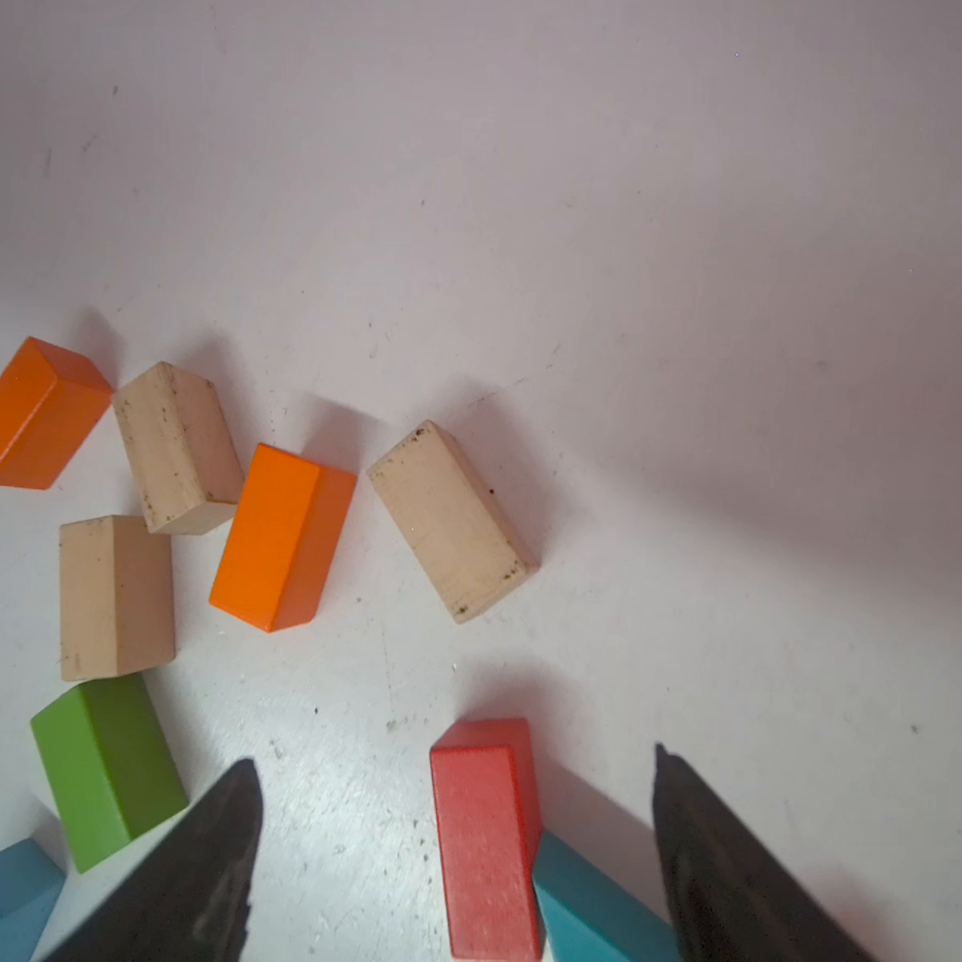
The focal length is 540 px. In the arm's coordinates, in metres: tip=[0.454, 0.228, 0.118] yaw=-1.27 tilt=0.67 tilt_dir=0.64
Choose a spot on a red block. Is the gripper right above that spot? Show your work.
Red block: at (479, 759)
Where the gripper would land: (542, 677)
Gap right in the image ≈ -0.016 m
Gap up in the image ≈ -0.019 m
Image right, in the arm's axes = (cos(yaw), sin(yaw)) = (cos(-1.27), sin(-1.27)) = (0.296, -0.955)
Image up, in the arm's axes = (-sin(yaw), cos(yaw)) = (0.955, 0.296)
Move = gap right · image right + gap up · image up = -0.016 · (0.296, -0.955) + (-0.019) · (0.955, 0.296) = (-0.023, 0.010) m
Target = tip + move = (0.454, 0.228) + (-0.023, 0.010) = (0.431, 0.238) m
Length of the move = √((-0.023)² + 0.010²) = 0.025 m
Lined up (within 0.02 m)? 0.025 ≥ 0.02, so no
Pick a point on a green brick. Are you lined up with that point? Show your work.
Green brick: at (110, 770)
Where the gripper would land: (542, 677)
Gap right in the image ≈ -0.168 m
Gap up in the image ≈ -0.038 m
Image right, in the arm's axes = (cos(yaw), sin(yaw)) = (cos(-1.27), sin(-1.27)) = (0.296, -0.955)
Image up, in the arm's axes = (-sin(yaw), cos(yaw)) = (0.955, 0.296)
Move = gap right · image right + gap up · image up = -0.168 · (0.296, -0.955) + (-0.038) · (0.955, 0.296) = (-0.086, 0.149) m
Target = tip + move = (0.454, 0.228) + (-0.086, 0.149) = (0.368, 0.377) m
Length of the move = √((-0.086)² + 0.149²) = 0.172 m
Lined up (within 0.02 m)? 0.172 ≥ 0.02, so no
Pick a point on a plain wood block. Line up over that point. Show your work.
Plain wood block: at (442, 506)
Where the gripper would land: (542, 677)
Gap right in the image ≈ -0.030 m
Gap up in the image ≈ 0.056 m
Image right, in the arm's axes = (cos(yaw), sin(yaw)) = (cos(-1.27), sin(-1.27)) = (0.296, -0.955)
Image up, in the arm's axes = (-sin(yaw), cos(yaw)) = (0.955, 0.296)
Move = gap right · image right + gap up · image up = -0.030 · (0.296, -0.955) + 0.056 · (0.955, 0.296) = (0.045, 0.045) m
Target = tip + move = (0.454, 0.228) + (0.045, 0.045) = (0.499, 0.273) m
Length of the move = √(0.045² + 0.045²) = 0.064 m
Already lined up (within 0.02 m)? 0.064 ≥ 0.02, so no
